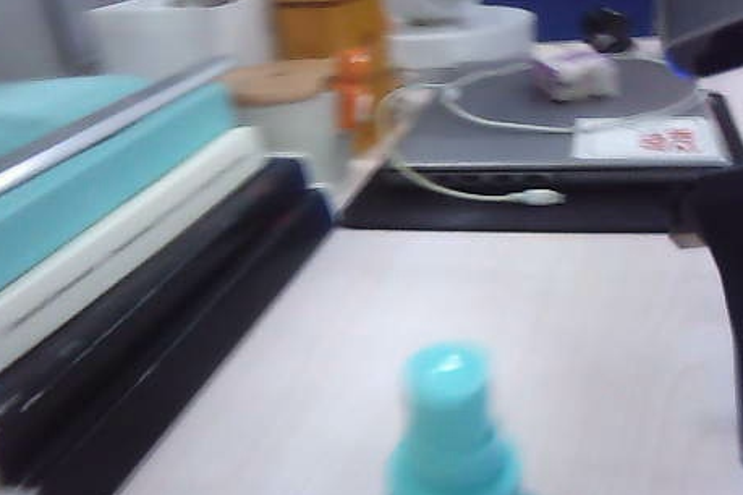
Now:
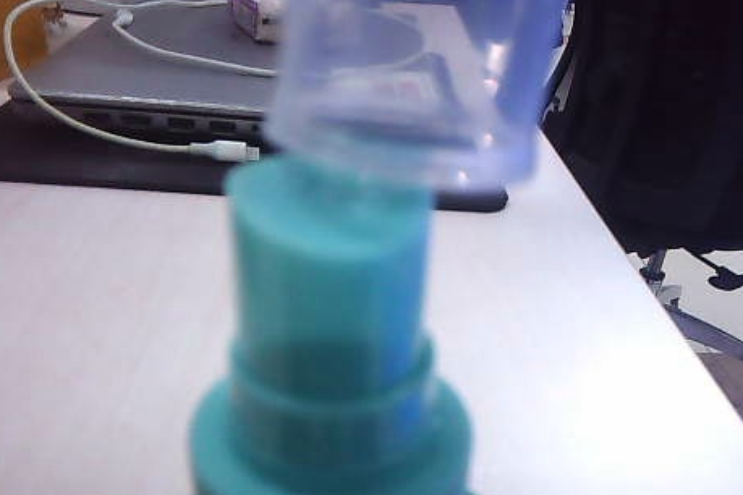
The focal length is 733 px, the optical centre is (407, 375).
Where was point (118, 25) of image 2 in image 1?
[450, 101]
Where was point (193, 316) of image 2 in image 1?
[523, 320]
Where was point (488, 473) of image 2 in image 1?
out of view
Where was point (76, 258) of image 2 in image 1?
[440, 281]
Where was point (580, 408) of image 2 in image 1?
out of view
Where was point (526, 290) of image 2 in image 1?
out of view
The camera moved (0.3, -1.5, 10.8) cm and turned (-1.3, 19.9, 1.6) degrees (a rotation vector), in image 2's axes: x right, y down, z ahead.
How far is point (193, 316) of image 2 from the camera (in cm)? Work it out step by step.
Same point in image 1: (523, 320)
Lens distortion: small
Corrected for the turn = (523, 320) rotated by (1.3, -19.9, -1.6) degrees = (264, 303)
Shift in x = 264 - 193 = 71 px
Pixels from centre = 264 - 407 = -143 px
Depth = (focal length · move right - pixels from centre · move ahead) / shift = (733 · 0.3 - (-143) · 10.8) / 71 = (219.9 - (-1544.4)) / 71 = 1764.3 / 71 = 24.8 cm
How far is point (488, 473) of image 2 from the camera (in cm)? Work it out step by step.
Same point in image 1: out of view, so can't triangulate
Estimated depth ≈ 20.2 cm
